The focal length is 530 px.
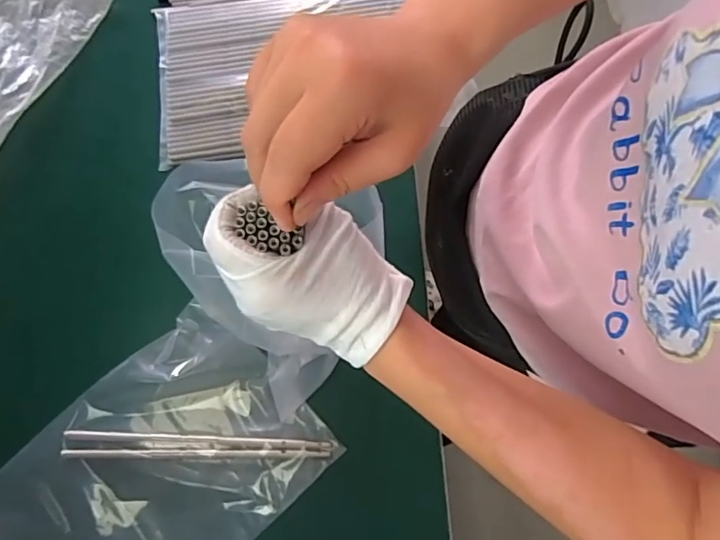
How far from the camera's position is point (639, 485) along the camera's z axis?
26.6 centimetres

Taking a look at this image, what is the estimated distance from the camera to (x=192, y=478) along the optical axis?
0.465 metres

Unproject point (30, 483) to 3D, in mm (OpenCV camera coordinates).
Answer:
(-294, 190, 457)

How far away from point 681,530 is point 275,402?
0.316 metres

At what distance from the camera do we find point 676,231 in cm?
21.9

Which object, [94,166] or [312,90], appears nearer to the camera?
[312,90]

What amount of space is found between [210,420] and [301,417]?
3.26 inches

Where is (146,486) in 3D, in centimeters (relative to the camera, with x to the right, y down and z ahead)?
(-19.1, 19.2, 46.3)

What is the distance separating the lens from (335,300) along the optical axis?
0.274m

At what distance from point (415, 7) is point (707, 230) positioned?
15.1 cm

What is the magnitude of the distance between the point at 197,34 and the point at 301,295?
407 millimetres

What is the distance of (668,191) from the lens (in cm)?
22.6

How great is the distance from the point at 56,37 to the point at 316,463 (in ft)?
1.682

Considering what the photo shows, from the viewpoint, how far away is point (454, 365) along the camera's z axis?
0.283 meters

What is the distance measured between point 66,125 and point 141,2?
161mm

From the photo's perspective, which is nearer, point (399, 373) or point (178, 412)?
point (399, 373)

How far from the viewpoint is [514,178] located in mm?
393

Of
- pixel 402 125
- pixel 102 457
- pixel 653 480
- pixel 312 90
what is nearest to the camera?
pixel 312 90

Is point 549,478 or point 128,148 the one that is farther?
point 128,148

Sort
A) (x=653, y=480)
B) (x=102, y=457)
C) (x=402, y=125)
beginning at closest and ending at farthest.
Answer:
(x=402, y=125) < (x=653, y=480) < (x=102, y=457)

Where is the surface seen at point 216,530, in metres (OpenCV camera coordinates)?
(-0.124, 0.221, 0.451)

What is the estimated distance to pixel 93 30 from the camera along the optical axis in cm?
54.9

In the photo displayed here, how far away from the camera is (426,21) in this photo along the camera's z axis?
232 mm
